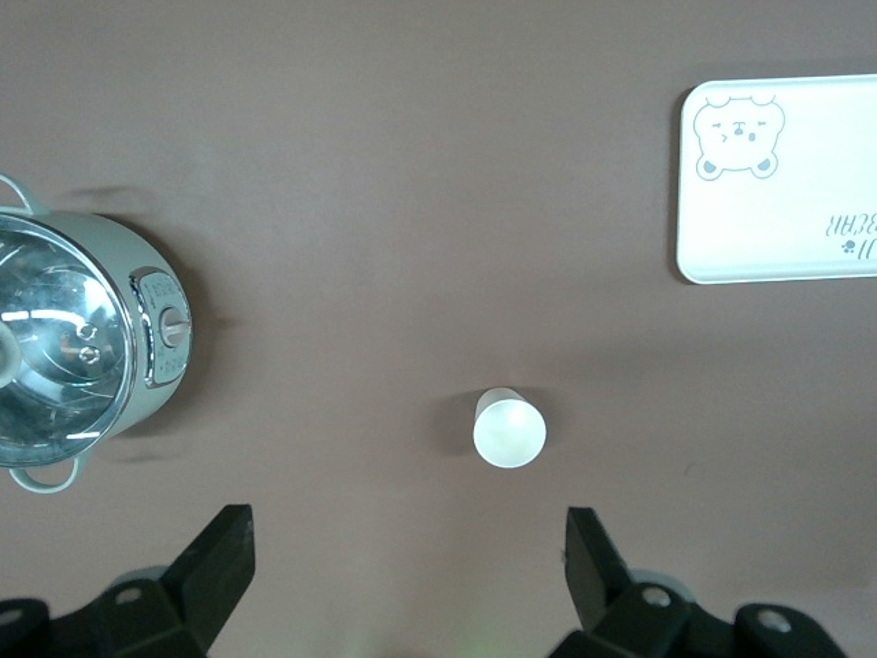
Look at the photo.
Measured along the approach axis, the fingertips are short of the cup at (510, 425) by 38.8 centimeters.
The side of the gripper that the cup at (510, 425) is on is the right.
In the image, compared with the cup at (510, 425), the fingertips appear lower.
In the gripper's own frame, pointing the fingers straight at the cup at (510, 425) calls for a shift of 8.0 centimeters right and 6.7 centimeters down.
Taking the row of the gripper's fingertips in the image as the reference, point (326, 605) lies below it.
